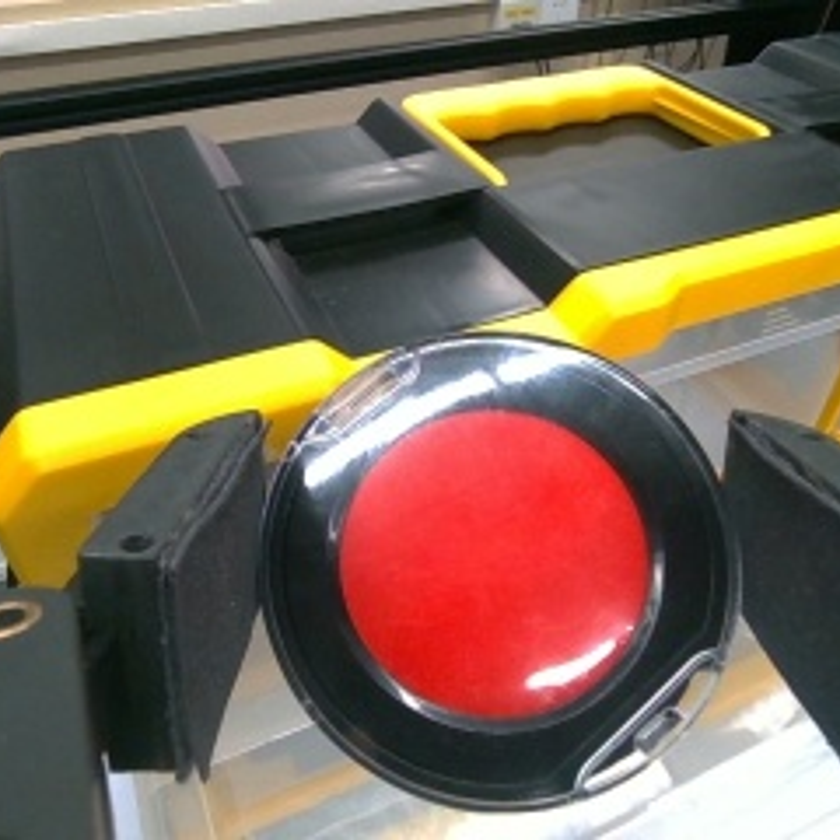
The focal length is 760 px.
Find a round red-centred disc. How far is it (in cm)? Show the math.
Location: (491, 533)
Edge pixels: (341, 565), (649, 565)
Apparent size = 649 - 341 = 308 px
Real size ≈ 3.4 cm
Depth = focal length × real size / apparent size = 760 × 3.4 / 308 = 8.4 cm
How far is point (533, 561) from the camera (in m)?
0.083
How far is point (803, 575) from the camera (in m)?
0.082
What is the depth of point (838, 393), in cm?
27.0
